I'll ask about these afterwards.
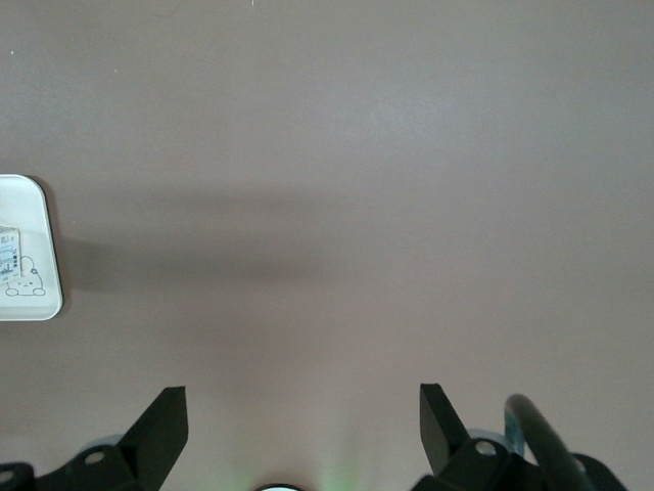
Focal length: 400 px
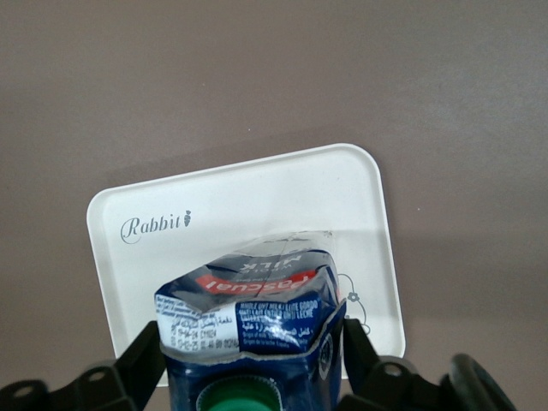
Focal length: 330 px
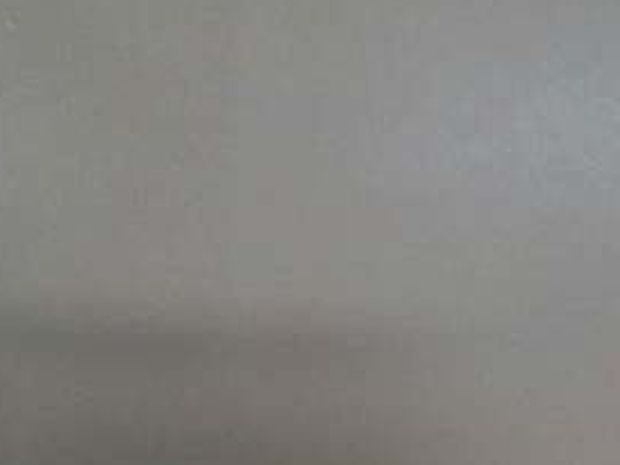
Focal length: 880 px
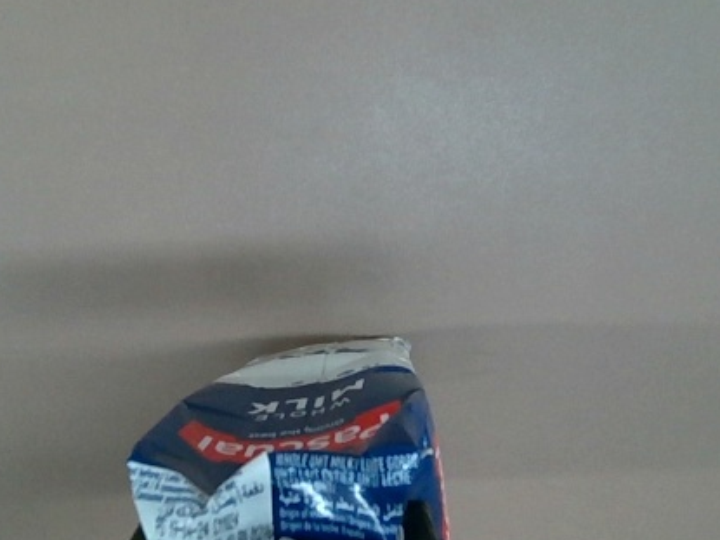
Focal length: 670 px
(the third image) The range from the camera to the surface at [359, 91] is 61.2 centimetres.
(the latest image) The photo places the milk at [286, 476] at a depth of 12.6 centimetres.
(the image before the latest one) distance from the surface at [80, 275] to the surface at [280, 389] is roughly 15.9 centimetres
